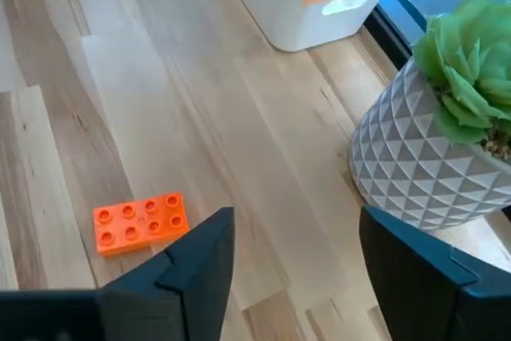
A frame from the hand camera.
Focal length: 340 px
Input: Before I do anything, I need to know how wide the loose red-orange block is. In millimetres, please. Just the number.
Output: 34
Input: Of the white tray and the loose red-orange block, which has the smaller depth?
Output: loose red-orange block
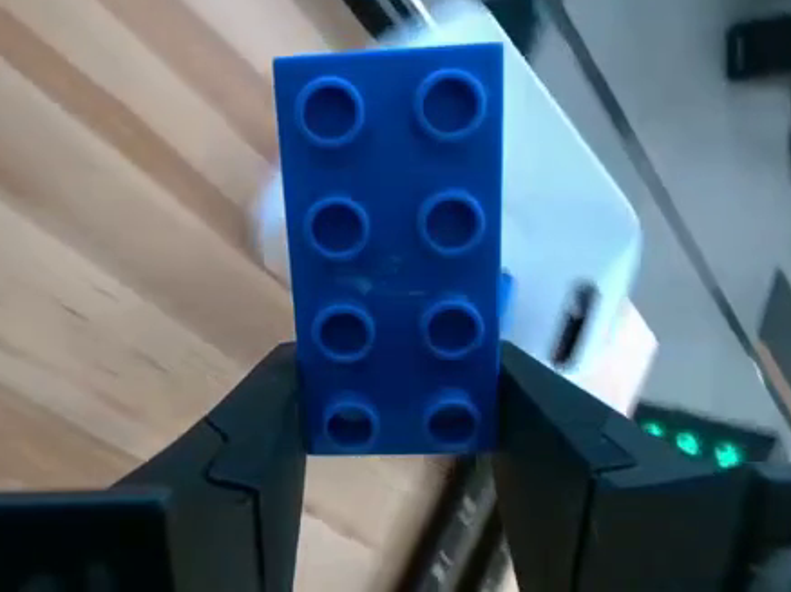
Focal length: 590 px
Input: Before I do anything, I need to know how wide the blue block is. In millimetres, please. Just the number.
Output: 31
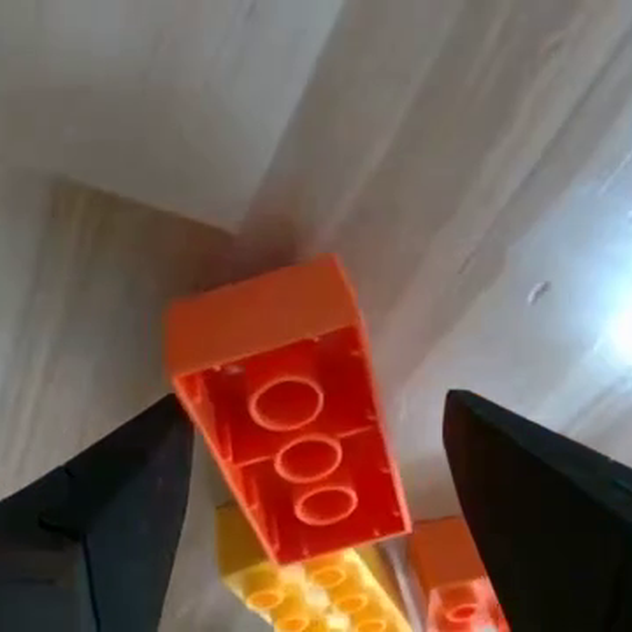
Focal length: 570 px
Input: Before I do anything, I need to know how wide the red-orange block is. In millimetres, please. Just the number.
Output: 30
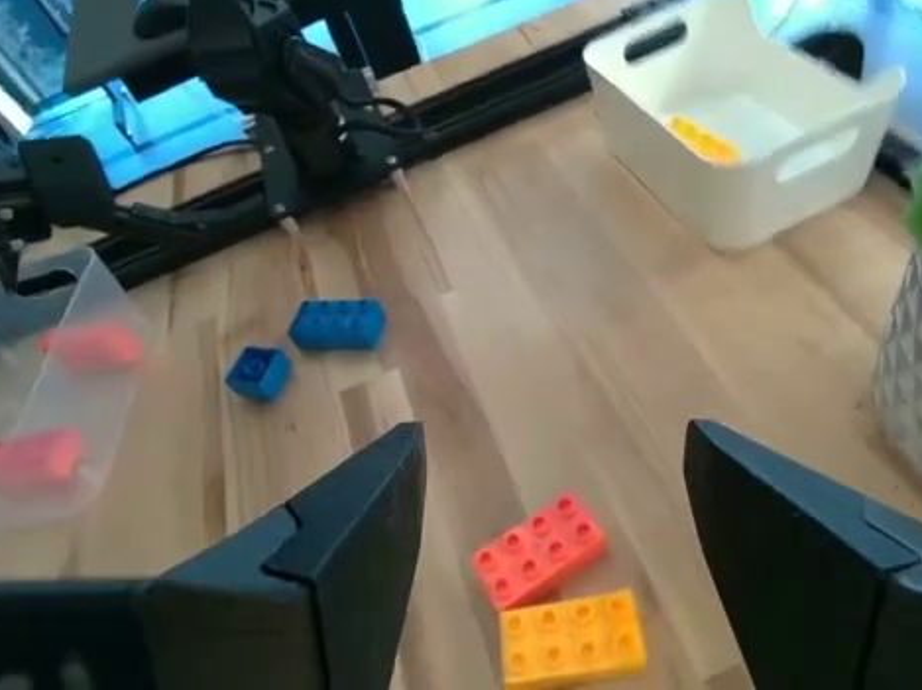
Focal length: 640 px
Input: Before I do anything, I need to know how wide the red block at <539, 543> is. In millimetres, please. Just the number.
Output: 37
